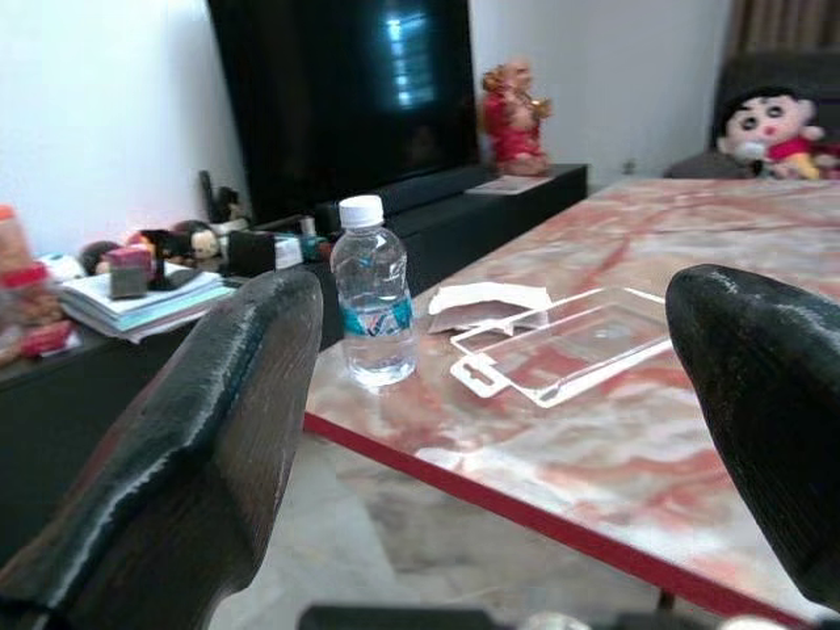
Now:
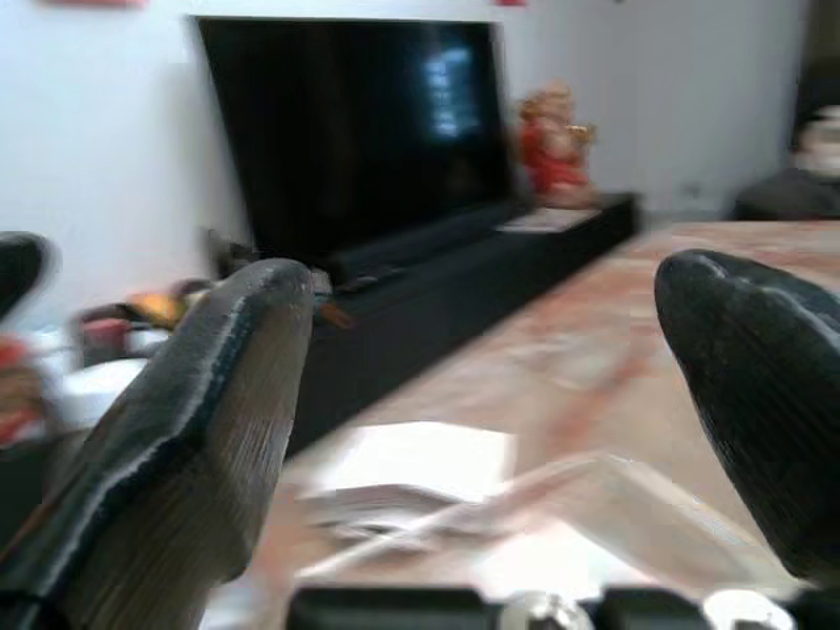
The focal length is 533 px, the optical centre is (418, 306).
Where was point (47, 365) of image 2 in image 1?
[69, 290]
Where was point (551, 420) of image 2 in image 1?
[569, 282]
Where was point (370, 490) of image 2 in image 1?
[466, 308]
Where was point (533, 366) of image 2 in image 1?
[545, 258]
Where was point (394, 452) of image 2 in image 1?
[471, 293]
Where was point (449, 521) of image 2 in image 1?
[522, 322]
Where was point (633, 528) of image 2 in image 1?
[634, 320]
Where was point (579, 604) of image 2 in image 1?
on the gripper
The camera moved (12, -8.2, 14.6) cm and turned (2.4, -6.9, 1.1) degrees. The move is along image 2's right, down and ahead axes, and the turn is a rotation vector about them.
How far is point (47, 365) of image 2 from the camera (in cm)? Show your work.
Match in image 1: (69, 290)
Lens distortion: small
Corrected for the turn = (69, 290) rotated by (-2.4, 6.9, -1.1) degrees = (154, 318)
Shift in x = 154 - 47 = 107 px
Pixels from centre = 154 - 418 = -264 px
Depth = (focal length * move right - pixels from centre * move ahead) / shift = (533 * 12 - (-264) * 14.6) / 107 = (6396 - (-3854.4)) / 107 = 10250.4 / 107 = 95.8 cm
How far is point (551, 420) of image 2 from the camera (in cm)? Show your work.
Match in image 1: (569, 282)
Lens distortion: small
Corrected for the turn = (569, 282) rotated by (-2.4, 6.9, -1.1) degrees = (641, 300)
Shift in y = 300 - 420 = -120 px
Pixels from centre = 300 - 306 = -6 px
Depth = (focal length * move down - pixels from centre * move ahead) / shift = (533 * (-8.2) - (-6) * 14.6) / (-120) = (-4370.6 - (-87.6)) / (-120) = -4283 / (-120) = 35.7 cm
